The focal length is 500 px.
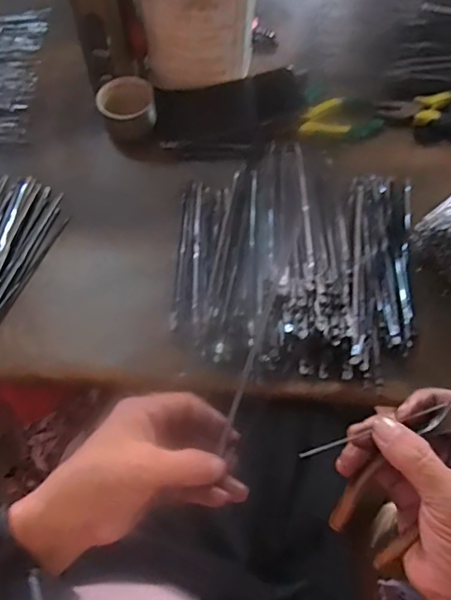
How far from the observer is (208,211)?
1.747ft

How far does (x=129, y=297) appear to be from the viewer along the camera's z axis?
19.81 inches

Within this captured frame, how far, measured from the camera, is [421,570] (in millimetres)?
292

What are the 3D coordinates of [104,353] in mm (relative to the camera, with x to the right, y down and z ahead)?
(-118, 52, 479)

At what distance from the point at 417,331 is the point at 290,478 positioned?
0.596 ft

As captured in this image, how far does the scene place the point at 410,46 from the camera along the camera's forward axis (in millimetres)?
581

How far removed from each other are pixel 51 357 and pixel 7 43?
0.423m

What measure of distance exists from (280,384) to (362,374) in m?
0.073

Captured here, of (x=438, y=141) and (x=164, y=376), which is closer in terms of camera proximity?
(x=164, y=376)

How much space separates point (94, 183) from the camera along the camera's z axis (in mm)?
561

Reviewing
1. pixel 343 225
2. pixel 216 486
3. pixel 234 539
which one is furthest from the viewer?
pixel 343 225

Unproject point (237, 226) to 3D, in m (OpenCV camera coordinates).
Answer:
(0.011, -0.076, 0.510)

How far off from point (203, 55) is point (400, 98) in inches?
9.23

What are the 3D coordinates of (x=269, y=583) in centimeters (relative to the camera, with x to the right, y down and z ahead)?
(3.6, 23.8, 42.2)

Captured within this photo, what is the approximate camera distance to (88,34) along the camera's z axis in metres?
0.513

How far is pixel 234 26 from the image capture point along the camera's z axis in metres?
0.528

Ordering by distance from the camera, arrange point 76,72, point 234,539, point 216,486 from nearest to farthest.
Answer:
point 216,486
point 234,539
point 76,72

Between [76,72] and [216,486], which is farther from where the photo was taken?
[76,72]

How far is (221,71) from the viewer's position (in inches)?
22.62

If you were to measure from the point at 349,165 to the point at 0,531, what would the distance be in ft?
1.537

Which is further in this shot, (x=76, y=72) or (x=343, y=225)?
(x=76, y=72)

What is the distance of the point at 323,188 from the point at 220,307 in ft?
0.550

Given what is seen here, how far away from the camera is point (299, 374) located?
1.505 ft
